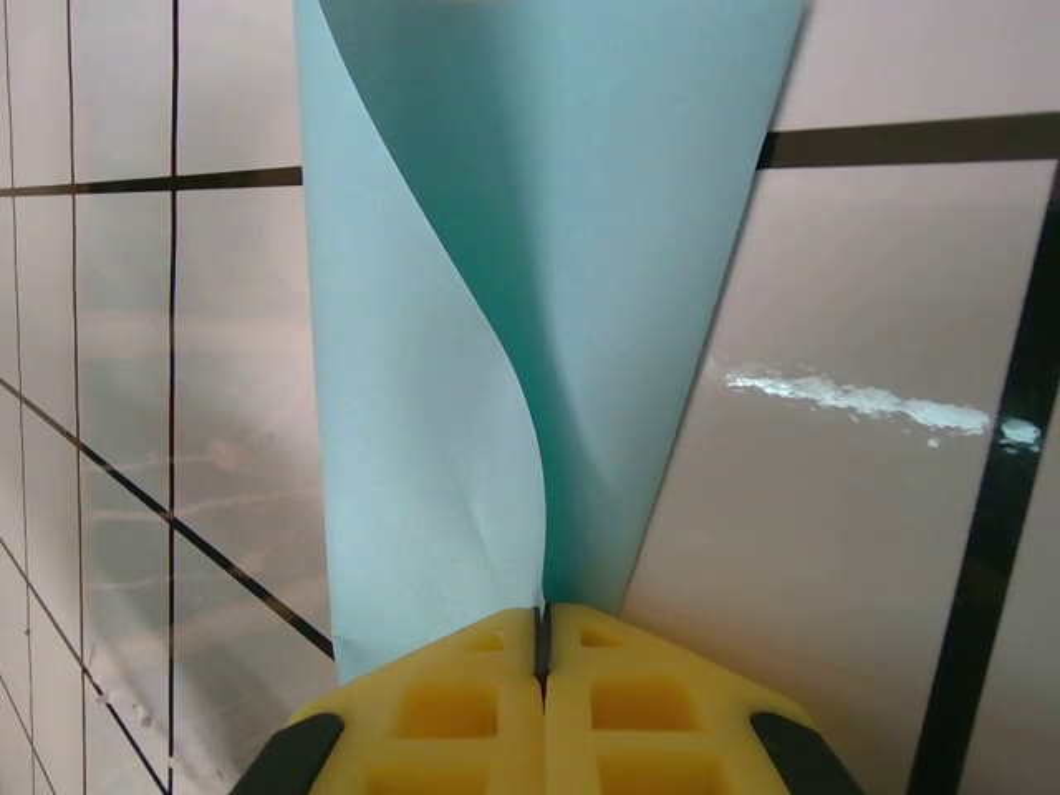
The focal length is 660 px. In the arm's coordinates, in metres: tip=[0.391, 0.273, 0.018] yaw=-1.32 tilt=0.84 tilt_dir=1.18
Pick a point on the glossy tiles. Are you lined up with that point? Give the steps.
Glossy tiles: pixel (862, 398)
Going straight down, the gripper lands at: (566, 636)
Offset right in the image ≈ 0.042 m
Offset up in the image ≈ 0.035 m
Image right, in the arm's axes = (cos(yaw), sin(yaw)) = (cos(-1.32), sin(-1.32)) = (0.248, -0.969)
Image up, in the arm's axes = (-sin(yaw), cos(yaw)) = (0.969, 0.248)
Move = offset right · image right + offset up · image up = 0.042 · (0.248, -0.969) + 0.035 · (0.969, 0.248) = (0.044, -0.032) m
New position = tip + move = (0.391, 0.273) + (0.044, -0.032) = (0.435, 0.241) m
Distance to move = √(0.044² + (-0.032)²) = 0.054 m
Lined up (within 0.02 m)? 0.054 ≥ 0.02, so no
